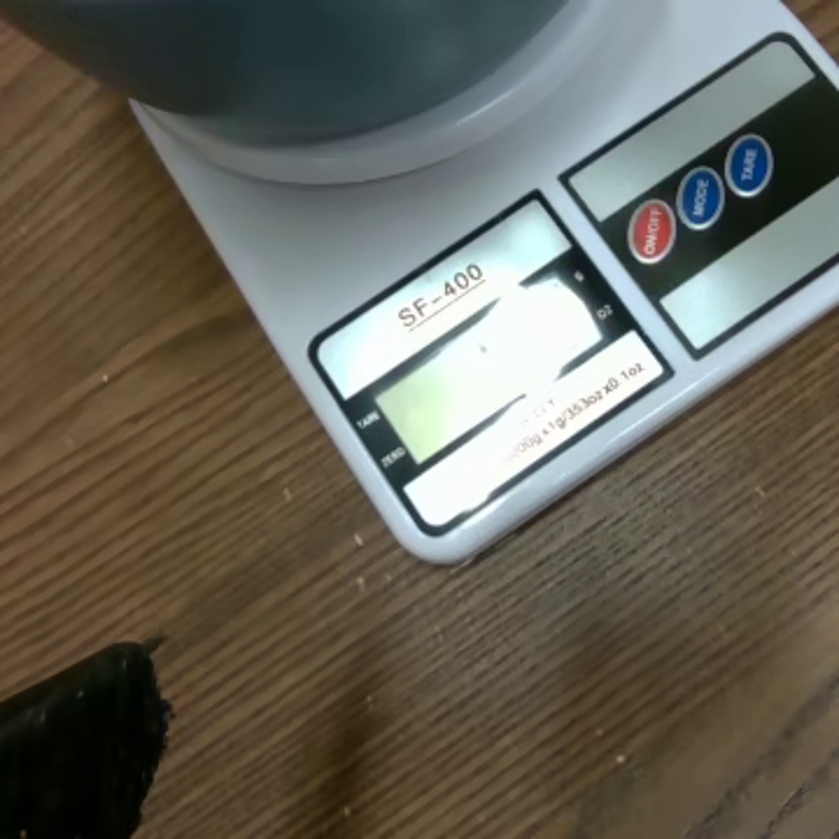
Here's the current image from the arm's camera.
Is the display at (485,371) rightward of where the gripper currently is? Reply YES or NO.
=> NO.
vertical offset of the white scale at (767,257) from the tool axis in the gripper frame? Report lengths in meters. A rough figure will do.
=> Up: 0.03m.
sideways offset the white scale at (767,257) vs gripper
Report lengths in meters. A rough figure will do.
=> Right: 0.06m.
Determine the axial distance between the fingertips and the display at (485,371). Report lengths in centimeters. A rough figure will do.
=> Approx. 9cm.
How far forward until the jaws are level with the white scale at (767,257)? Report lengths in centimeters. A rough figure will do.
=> Approx. 11cm.
